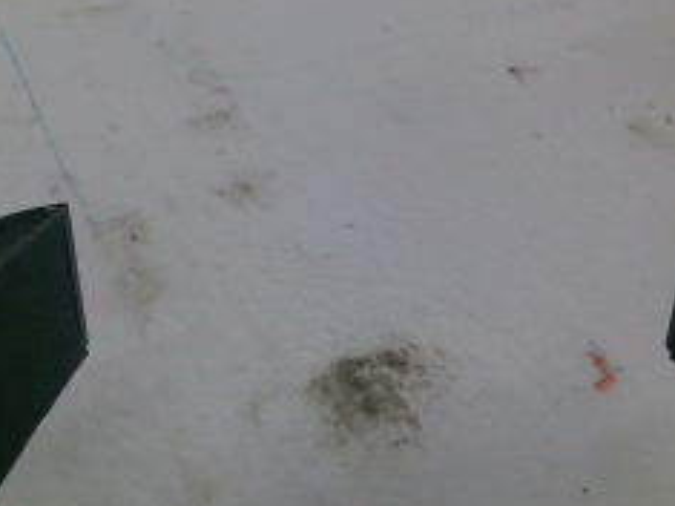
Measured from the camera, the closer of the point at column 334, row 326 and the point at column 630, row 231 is the point at column 334, row 326.
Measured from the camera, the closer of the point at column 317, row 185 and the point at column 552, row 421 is the point at column 552, row 421.
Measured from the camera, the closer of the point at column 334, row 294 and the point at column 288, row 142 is the point at column 334, row 294.
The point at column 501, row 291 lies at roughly 166 mm from the camera.
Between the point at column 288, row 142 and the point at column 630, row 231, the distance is 109 mm.
